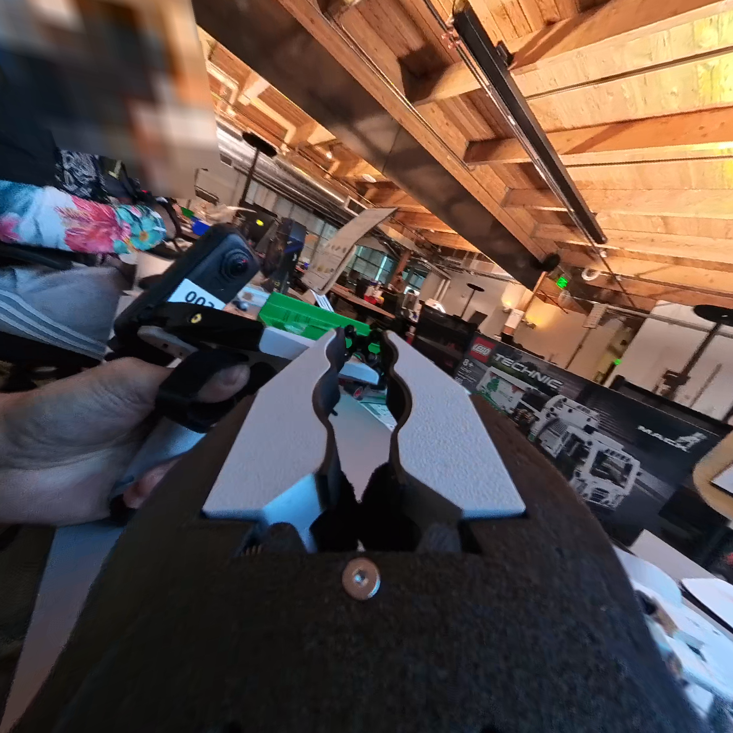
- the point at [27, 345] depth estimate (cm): 70
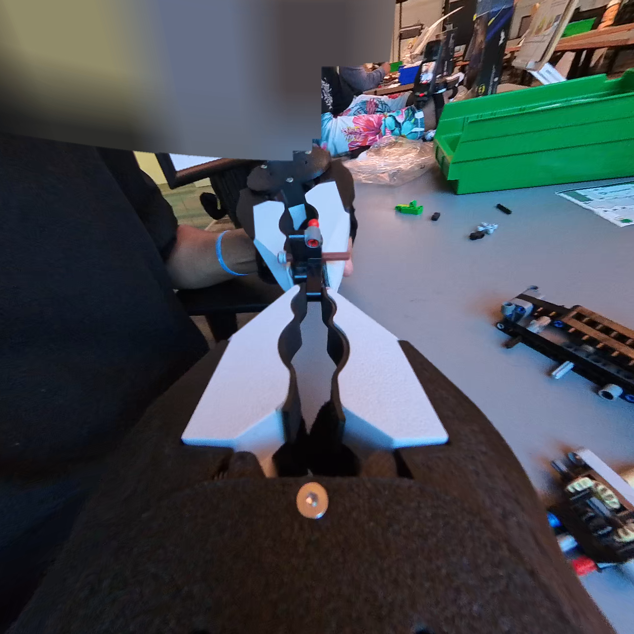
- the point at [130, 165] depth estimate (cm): 31
